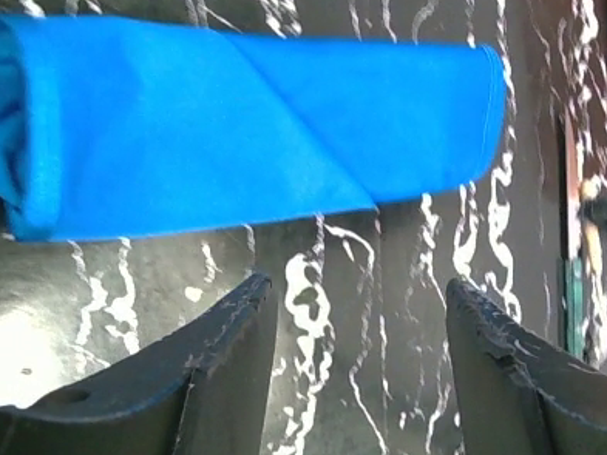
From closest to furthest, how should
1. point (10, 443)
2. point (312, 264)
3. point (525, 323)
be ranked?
point (10, 443) < point (312, 264) < point (525, 323)

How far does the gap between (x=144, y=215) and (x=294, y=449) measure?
5.94 inches

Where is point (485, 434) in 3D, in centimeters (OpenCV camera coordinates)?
(3.0, 3.4, 9.7)

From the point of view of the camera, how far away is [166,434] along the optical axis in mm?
71

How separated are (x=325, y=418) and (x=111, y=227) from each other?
0.161m

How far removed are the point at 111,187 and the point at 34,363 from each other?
0.072m

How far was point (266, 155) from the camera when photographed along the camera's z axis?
0.265 m

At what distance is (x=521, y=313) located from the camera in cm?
43.0

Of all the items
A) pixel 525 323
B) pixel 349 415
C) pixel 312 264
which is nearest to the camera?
pixel 312 264

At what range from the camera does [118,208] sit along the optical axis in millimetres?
225

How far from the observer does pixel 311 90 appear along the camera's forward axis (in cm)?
27.5

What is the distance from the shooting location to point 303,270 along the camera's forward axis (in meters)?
0.306

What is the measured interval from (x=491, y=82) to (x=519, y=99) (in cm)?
9.5

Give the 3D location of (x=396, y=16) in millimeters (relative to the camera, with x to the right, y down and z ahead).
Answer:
(52, -119, 332)

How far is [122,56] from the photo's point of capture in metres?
0.217

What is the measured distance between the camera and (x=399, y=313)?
351 millimetres

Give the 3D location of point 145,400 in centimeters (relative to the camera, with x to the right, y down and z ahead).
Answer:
(-1.9, 2.1, 7.5)

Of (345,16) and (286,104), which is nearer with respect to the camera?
(286,104)

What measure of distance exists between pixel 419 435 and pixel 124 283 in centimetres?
21.4

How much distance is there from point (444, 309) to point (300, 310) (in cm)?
11.4

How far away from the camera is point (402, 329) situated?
0.354 meters

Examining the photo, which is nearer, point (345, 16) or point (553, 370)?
point (553, 370)

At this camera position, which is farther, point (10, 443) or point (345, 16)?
point (345, 16)
